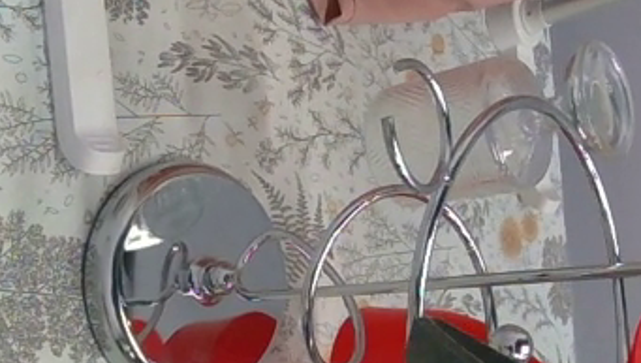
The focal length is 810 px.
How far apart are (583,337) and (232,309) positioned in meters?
0.512

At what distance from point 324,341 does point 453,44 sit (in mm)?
323

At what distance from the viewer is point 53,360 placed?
1.376 ft

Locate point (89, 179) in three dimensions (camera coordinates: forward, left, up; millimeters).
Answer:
(453, 134, 1)

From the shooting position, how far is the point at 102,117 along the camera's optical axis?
1.448 feet

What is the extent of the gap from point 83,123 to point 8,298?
10.3 cm

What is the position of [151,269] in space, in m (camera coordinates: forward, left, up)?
(0.454, 0.098, -0.051)

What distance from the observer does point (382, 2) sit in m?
0.655

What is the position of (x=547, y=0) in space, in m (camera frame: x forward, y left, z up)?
(0.802, -0.206, 0.166)

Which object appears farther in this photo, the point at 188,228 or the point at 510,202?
the point at 510,202

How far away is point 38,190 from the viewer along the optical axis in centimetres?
42.7

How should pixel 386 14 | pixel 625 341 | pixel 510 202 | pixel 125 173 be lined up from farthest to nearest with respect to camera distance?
pixel 510 202 → pixel 386 14 → pixel 125 173 → pixel 625 341

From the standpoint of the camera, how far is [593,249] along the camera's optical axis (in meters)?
0.931

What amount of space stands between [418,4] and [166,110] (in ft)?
0.870

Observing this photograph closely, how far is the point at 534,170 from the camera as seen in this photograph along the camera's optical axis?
1.361ft

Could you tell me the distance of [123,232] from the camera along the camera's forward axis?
446 millimetres

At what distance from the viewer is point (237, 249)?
507mm

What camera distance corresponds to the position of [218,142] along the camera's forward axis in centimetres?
53.4

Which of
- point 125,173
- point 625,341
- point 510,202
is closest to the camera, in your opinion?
point 625,341

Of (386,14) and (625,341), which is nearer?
(625,341)

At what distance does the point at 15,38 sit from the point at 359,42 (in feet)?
1.009

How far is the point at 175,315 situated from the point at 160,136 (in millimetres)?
113
